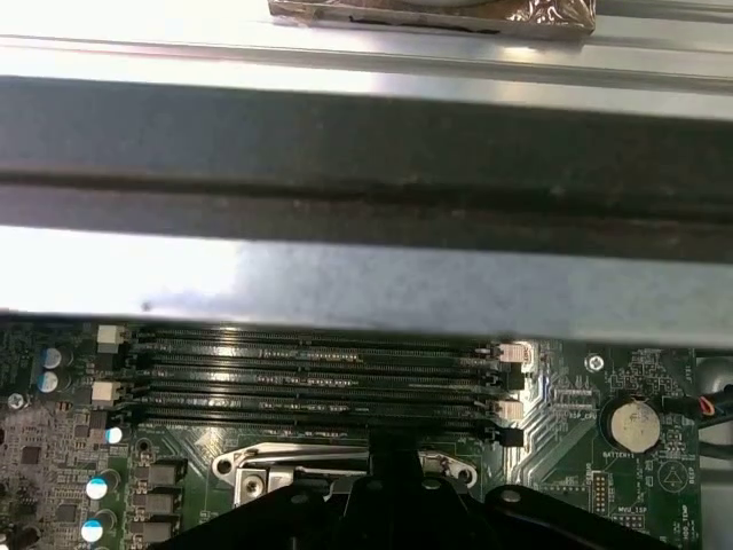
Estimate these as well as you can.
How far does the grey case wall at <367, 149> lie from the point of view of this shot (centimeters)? 3.5 centimeters
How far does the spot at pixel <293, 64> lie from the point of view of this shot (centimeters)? 21.7 centimeters
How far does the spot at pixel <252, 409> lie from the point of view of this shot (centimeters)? 17.7 centimeters
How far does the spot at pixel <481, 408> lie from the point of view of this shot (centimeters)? 17.6 centimeters
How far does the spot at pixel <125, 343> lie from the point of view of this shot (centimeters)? 16.7 centimeters
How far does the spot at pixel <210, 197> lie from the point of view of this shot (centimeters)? 3.6 centimeters
